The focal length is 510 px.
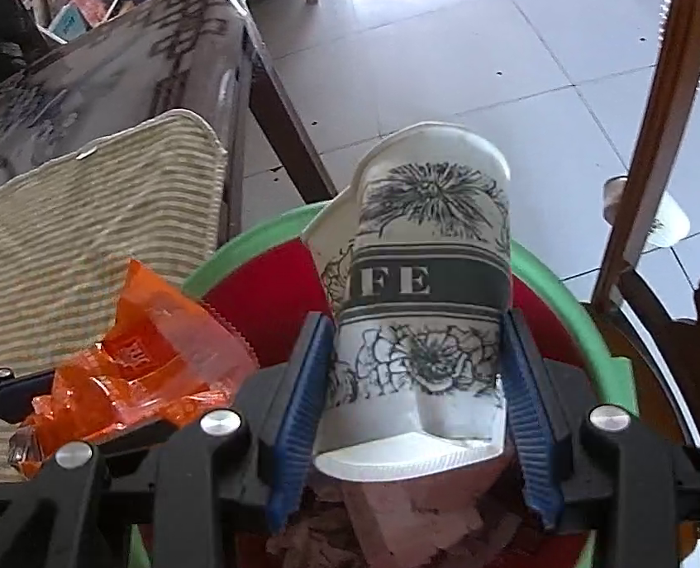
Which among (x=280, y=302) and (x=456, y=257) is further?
(x=280, y=302)

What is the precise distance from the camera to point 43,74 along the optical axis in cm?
66.6

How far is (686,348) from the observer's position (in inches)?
16.04

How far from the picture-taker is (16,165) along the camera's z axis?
1.741 feet

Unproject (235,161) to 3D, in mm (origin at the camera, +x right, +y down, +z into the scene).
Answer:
(-110, -113, 465)

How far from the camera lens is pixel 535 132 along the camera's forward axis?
1.247 metres

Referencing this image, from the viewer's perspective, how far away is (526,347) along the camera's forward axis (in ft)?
0.336

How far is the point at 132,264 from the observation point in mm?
213

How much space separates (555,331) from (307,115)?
4.806 ft

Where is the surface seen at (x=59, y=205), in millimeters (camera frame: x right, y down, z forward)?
(-292, -65, 444)

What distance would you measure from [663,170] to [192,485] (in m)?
0.451

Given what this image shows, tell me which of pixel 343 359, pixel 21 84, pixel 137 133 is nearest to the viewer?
pixel 343 359

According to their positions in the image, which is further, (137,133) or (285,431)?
(137,133)

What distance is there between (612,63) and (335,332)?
1556mm

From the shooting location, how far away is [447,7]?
5.436 feet

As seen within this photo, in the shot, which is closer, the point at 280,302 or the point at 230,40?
the point at 280,302

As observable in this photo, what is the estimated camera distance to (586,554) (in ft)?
0.523

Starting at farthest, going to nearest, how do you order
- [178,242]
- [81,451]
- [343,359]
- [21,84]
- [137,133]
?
[21,84], [137,133], [178,242], [343,359], [81,451]

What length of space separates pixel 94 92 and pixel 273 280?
45.7 cm

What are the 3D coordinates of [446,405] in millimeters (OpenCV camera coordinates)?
(21, 28, 114)

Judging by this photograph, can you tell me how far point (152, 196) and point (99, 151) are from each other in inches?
5.02

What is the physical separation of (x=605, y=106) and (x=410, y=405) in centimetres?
139.6

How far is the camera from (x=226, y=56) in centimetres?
51.7
